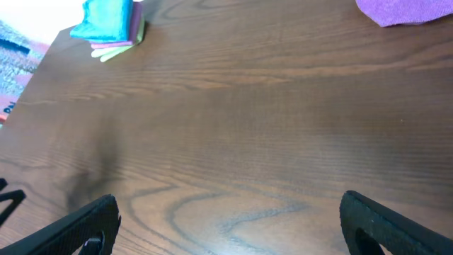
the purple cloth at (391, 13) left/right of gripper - right
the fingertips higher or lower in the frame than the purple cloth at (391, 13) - lower
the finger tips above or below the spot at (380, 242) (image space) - above
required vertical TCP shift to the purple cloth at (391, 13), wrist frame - 8.3 centimetres up
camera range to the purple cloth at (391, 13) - 30.0 centimetres
